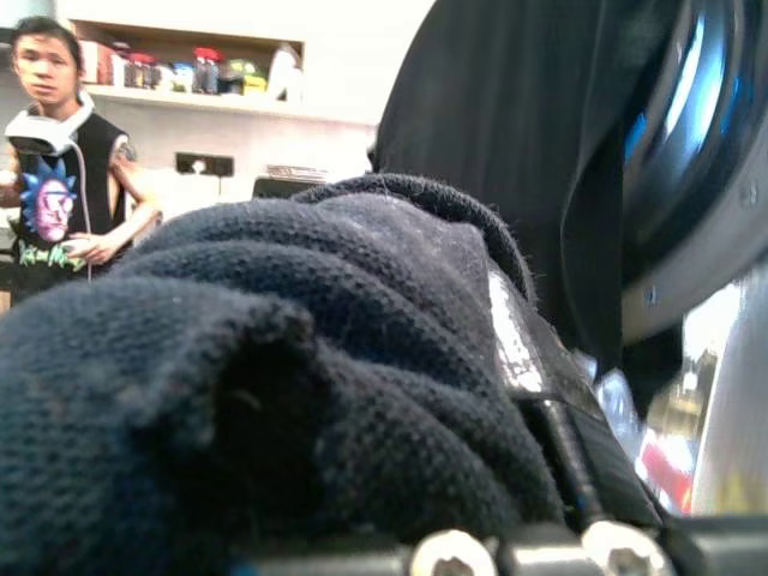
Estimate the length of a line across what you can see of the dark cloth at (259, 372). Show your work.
Real span ≈ 4.7 cm
Edge pixels: (239, 204), (280, 536)
Span in the image = √((280 - 239)² + (536 - 204)²) = 335 px
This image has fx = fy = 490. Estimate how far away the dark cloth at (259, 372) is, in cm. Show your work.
Depth = focal length · real span / span in the image = 490 · 4.7 / 335 = 6.9 cm
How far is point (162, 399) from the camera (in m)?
0.063
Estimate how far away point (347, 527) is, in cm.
6.8
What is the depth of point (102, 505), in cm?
6.0
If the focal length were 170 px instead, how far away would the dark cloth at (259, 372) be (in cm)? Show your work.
Depth = focal length · real span / span in the image = 170 · 4.7 / 335 = 2.4 cm
